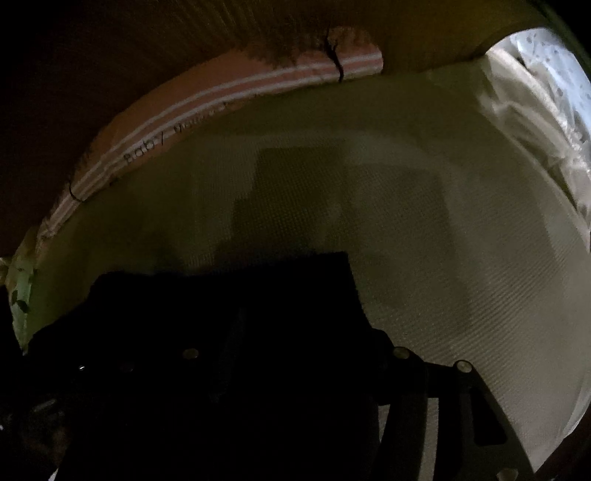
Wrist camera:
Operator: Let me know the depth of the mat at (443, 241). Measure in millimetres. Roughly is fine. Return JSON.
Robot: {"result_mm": 154}
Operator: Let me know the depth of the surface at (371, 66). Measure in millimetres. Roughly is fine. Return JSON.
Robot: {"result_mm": 293}
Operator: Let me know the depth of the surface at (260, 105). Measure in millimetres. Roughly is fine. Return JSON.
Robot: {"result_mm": 331}
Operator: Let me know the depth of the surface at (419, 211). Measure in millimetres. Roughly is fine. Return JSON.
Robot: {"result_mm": 172}
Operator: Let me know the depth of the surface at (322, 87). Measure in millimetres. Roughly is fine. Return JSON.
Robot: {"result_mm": 325}
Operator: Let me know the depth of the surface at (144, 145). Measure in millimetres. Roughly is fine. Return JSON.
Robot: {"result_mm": 310}
